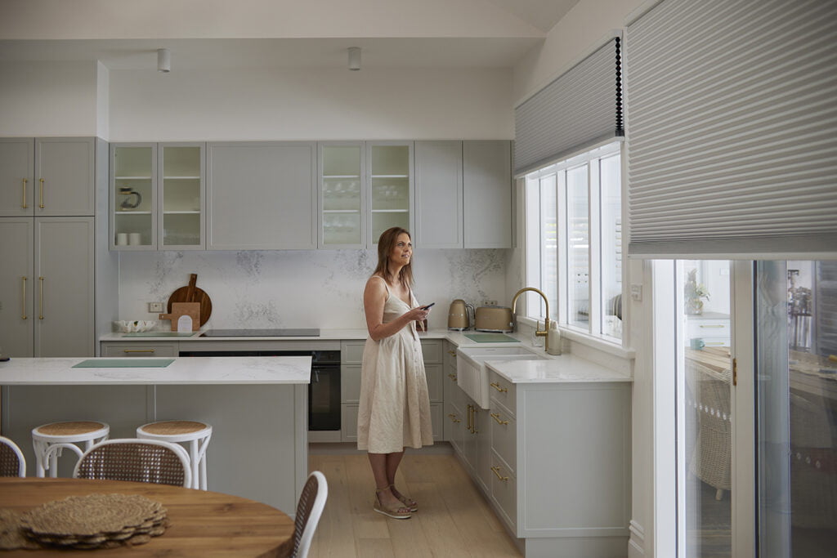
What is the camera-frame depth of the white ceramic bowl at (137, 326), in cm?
527.7
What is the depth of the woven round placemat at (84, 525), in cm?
170.0
